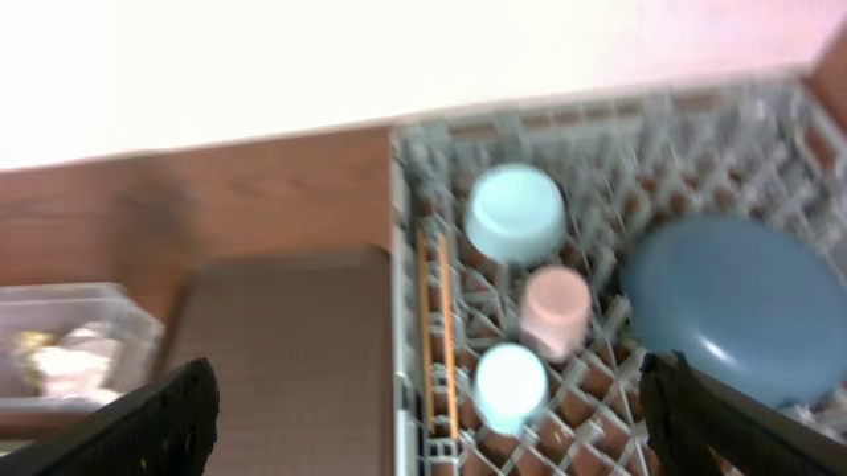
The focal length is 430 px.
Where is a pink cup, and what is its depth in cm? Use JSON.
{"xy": [557, 295], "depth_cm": 39.7}
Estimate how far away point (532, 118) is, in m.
0.554
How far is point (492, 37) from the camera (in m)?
0.587
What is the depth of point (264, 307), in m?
0.556
